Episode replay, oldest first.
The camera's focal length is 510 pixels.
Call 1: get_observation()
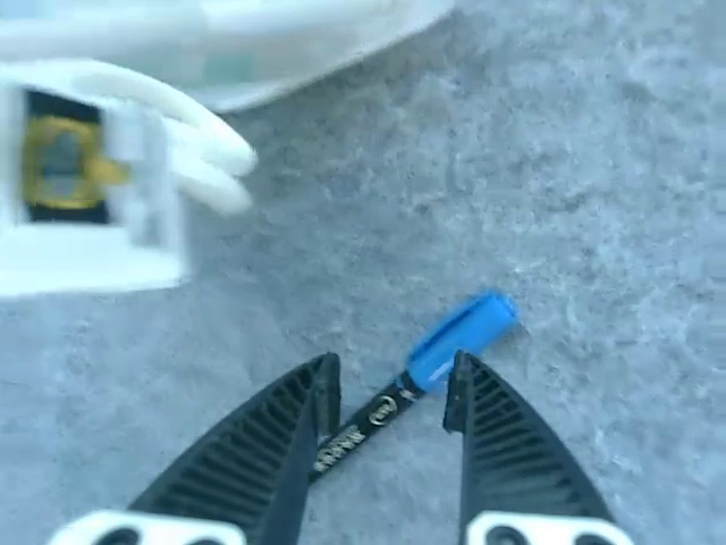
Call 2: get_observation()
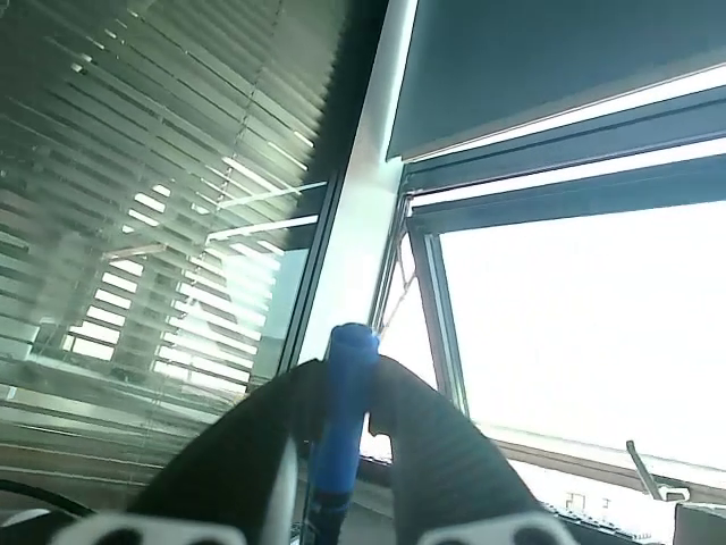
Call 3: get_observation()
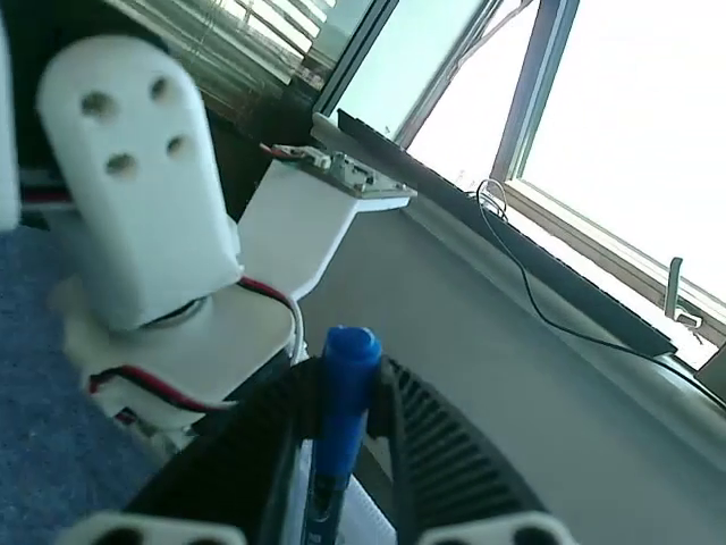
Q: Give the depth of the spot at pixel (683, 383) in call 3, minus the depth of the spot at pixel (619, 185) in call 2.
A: -388 mm
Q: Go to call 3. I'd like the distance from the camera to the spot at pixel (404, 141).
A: 805 mm
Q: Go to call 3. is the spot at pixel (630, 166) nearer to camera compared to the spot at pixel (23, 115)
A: no
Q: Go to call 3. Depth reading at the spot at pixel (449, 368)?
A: 518 mm
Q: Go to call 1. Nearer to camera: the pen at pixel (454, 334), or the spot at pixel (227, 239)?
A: the pen at pixel (454, 334)
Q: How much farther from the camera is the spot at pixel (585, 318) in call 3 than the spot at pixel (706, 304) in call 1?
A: 275 mm
